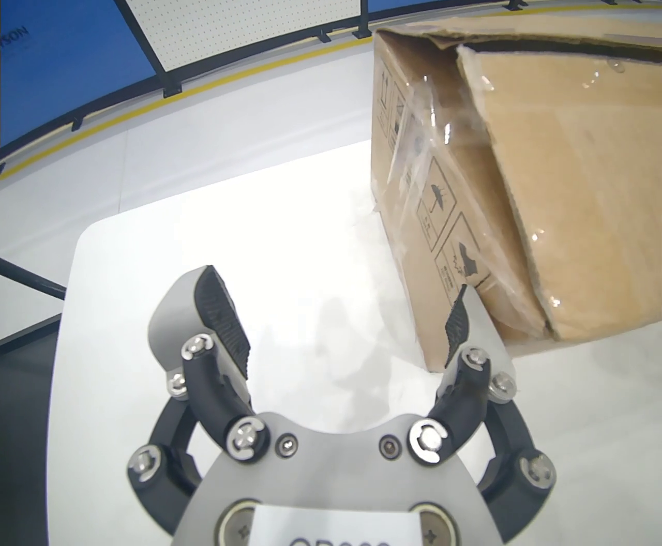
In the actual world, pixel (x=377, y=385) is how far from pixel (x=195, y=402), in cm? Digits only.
18.5

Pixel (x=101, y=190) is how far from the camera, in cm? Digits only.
129.9

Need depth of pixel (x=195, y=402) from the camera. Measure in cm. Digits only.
6.6

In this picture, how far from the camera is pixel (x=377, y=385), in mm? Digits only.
223

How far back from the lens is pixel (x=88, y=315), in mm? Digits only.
277

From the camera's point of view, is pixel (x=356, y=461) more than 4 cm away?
Yes.

